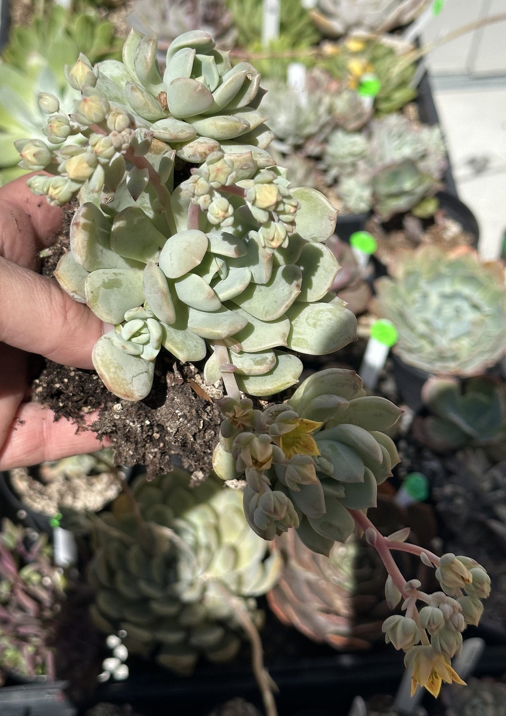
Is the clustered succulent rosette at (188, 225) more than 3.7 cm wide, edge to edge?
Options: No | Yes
Yes
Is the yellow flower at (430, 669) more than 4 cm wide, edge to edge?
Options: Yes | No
No
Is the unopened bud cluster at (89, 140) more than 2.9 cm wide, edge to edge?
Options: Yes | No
Yes
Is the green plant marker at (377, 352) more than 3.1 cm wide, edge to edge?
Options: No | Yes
No
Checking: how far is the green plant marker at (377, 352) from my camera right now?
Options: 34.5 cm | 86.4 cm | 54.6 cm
54.6 cm
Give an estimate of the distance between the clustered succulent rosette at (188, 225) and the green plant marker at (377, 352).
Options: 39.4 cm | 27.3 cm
27.3 cm
